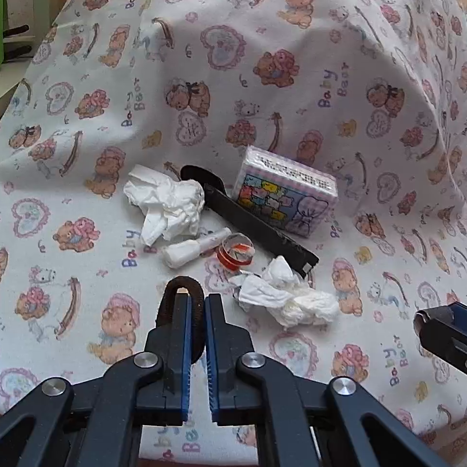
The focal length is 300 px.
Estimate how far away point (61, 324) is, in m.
0.159
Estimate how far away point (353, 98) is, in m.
0.196
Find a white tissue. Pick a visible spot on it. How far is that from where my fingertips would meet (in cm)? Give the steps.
Where the fingertips would meet: pixel (193, 302), depth ≈ 13.1 cm
White tissue: pixel (172, 205), depth ≈ 20.6 cm
Forward = object depth − fingertip depth = 20.6 − 13.1 = 7.5 cm
Right of the fingertips ≈ -1.5 cm
Down from the fingertips ≈ -4.9 cm
Total distance = √(forward² + right² + down²) = √(7.5² + (-1.5)² + (-4.9)²) = 9.1 cm
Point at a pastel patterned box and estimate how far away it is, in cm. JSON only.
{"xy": [287, 194], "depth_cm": 20.1}
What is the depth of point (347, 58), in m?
0.176
